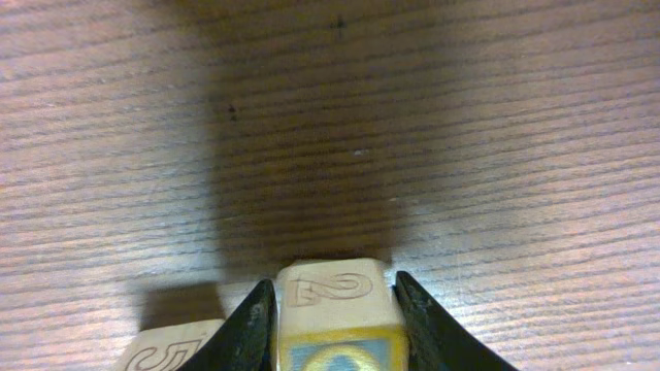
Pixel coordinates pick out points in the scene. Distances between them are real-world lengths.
Please determine how far apart the spot at (409, 197) and the spot at (242, 31) are. Answer in a sentence.
=> It comes to 6.8 cm.
I want to know how far the spot at (17, 323) is from the camera. Tell me briefly.
=> Roughly 10.9 cm.
Please estimate how far the spot at (568, 48) lies from the spot at (531, 112). Tell me briefly.
=> Close to 2.0 cm.
Work out how far the spot at (324, 134) is from the spot at (17, 323). Tell me briefly.
=> Looks like 11.8 cm.
Range to the spot at (409, 197)? Tell me briefly.
=> Somewhere near 10.3 cm.
Please verify whether the lens is less than 20 cm from the spot at (568, 48). Write 1 for yes and 0 for no.
=> 1
please estimate depth for the spot at (531, 112)
Tell me briefly.
=> Roughly 9.8 cm.
does the spot at (242, 31) sit further than 20 cm away from the lens
Write 1 for yes and 0 for no.
=> 0
